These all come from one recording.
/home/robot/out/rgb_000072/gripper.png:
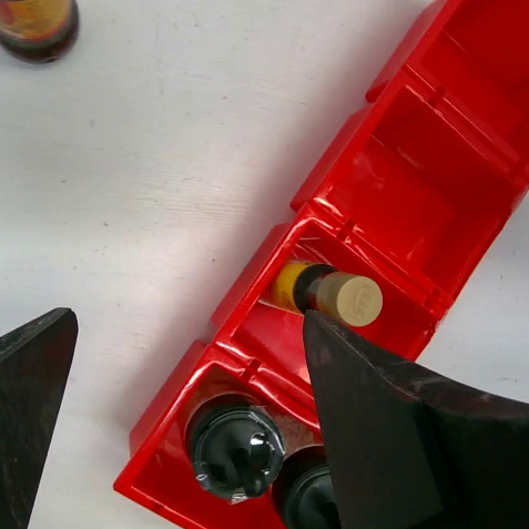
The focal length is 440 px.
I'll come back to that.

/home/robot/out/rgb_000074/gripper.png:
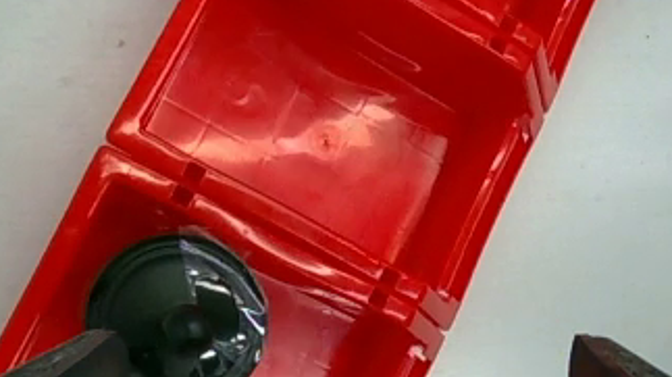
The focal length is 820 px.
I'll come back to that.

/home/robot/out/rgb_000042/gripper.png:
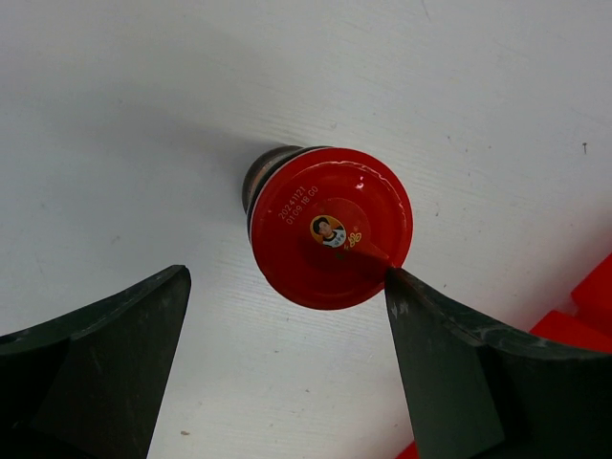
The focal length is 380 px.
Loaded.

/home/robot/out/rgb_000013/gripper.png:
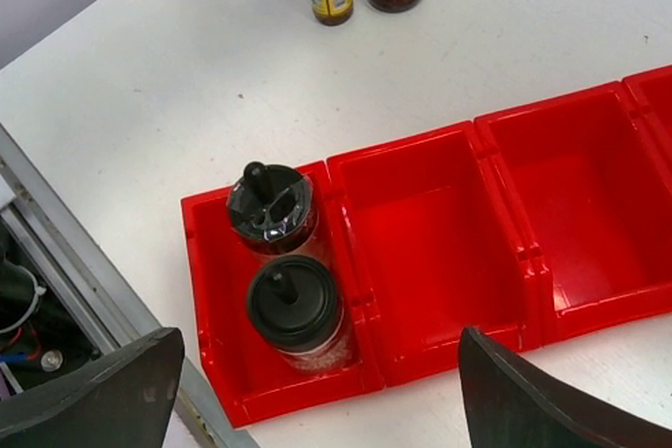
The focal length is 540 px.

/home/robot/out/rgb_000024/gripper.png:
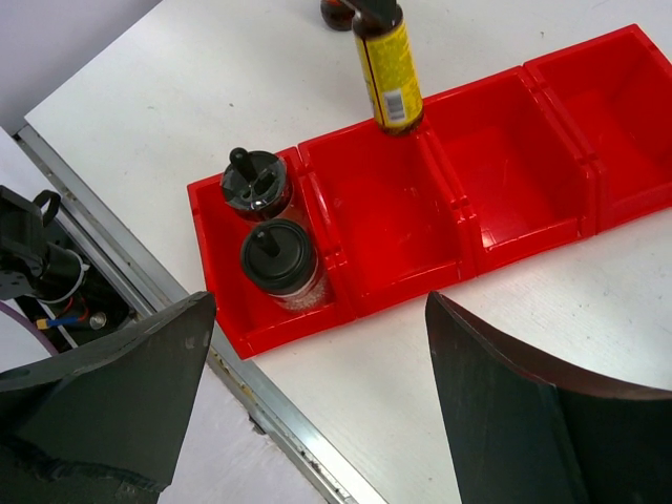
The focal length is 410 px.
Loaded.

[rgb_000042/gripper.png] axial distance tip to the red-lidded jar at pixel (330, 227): 17 mm
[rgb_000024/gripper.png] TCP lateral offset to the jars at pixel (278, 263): Left 42 mm
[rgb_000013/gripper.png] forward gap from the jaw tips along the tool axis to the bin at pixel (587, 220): 253 mm
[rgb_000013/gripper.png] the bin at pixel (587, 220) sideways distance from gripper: Right 217 mm
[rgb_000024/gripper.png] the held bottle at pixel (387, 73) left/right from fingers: Right 44 mm
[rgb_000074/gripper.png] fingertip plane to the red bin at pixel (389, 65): 250 mm
